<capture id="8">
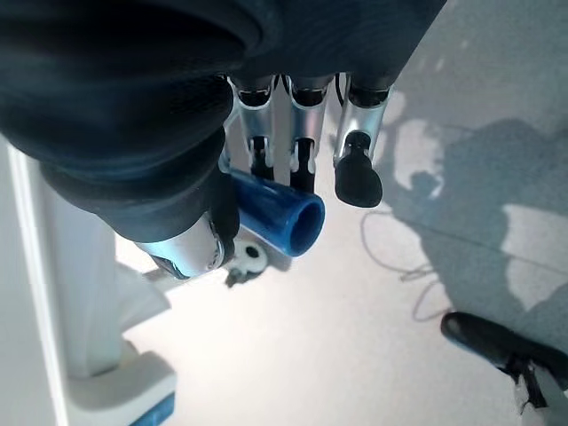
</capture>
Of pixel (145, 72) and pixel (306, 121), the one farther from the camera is pixel (306, 121).
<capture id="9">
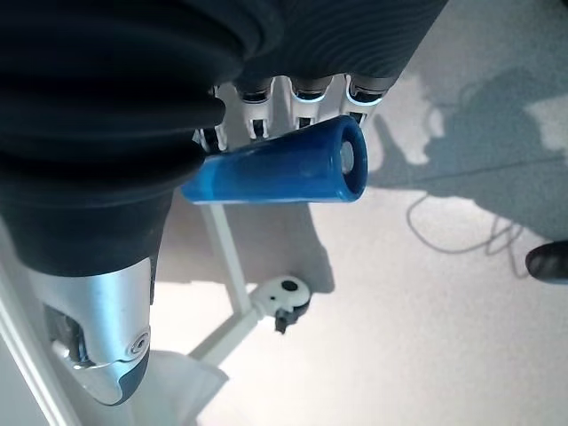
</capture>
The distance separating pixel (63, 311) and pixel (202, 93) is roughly 2.7 in.
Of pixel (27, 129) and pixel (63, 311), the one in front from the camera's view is pixel (27, 129).
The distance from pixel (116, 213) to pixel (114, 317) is 2.0 in.
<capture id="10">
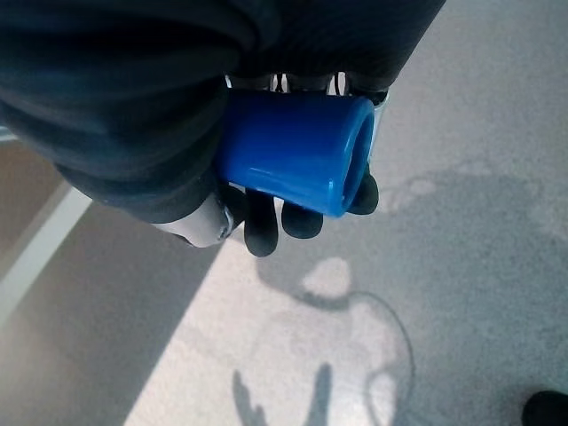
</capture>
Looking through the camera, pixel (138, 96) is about 2.1 in away.
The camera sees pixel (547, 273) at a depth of 14.2 in.
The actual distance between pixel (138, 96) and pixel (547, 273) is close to 19.6 in.
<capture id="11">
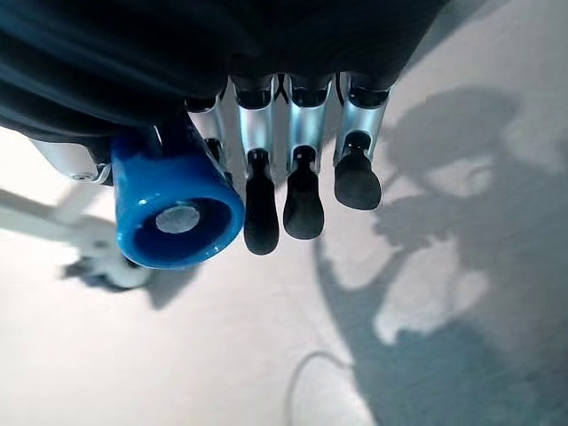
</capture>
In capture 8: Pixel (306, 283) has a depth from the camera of 22.3 in.
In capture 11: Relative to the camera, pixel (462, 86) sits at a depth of 11.5 in.
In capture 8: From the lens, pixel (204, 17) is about 1.9 in away.
